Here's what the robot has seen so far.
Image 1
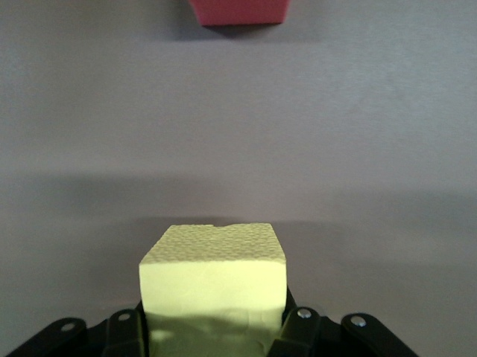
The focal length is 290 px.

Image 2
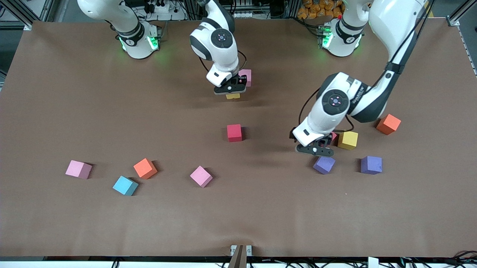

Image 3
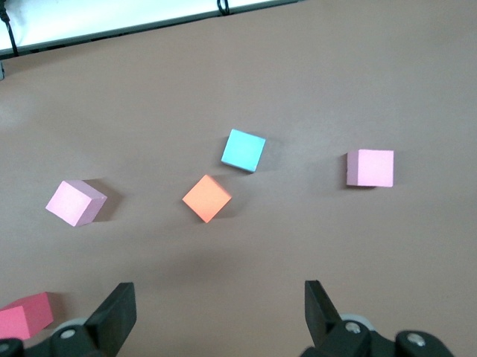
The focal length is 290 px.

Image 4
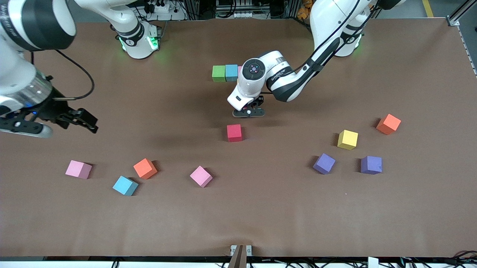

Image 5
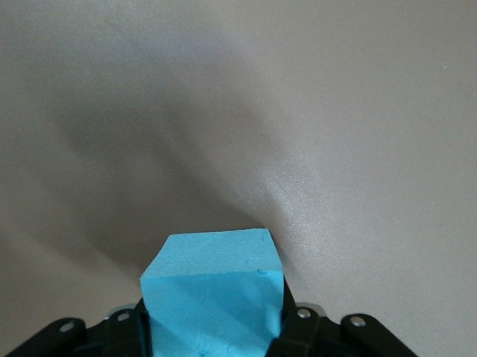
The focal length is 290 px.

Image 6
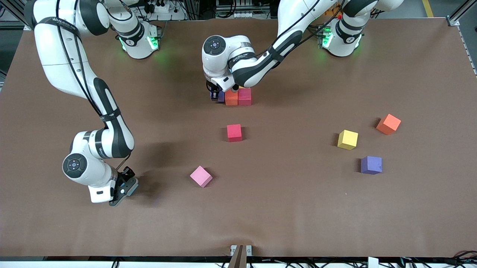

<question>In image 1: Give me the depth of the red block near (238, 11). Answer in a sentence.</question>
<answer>Along the camera's viewing axis, the red block near (238, 11) is 7.2 inches out.</answer>
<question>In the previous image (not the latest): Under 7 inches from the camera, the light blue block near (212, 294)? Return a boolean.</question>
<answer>True</answer>
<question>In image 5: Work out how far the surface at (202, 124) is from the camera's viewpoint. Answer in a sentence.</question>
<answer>The depth of the surface at (202, 124) is 6.5 inches.</answer>
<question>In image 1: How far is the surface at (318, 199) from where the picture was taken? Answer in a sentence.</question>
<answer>The surface at (318, 199) sits 8.8 inches from the camera.</answer>
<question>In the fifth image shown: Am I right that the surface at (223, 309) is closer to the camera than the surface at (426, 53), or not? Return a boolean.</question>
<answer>True</answer>
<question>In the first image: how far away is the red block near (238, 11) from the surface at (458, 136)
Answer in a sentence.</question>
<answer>The estimated distance from the red block near (238, 11) to the surface at (458, 136) is 7.1 inches.</answer>
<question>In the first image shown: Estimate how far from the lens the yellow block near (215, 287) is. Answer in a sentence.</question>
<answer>The z-distance from the camera to the yellow block near (215, 287) is 4.4 inches.</answer>
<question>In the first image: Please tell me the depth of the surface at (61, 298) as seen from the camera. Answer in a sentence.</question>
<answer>Relative to the camera, the surface at (61, 298) sits at a depth of 9.8 inches.</answer>
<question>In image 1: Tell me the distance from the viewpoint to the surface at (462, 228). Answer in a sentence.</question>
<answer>Looking through the camera, the surface at (462, 228) is about 8.7 inches away.</answer>
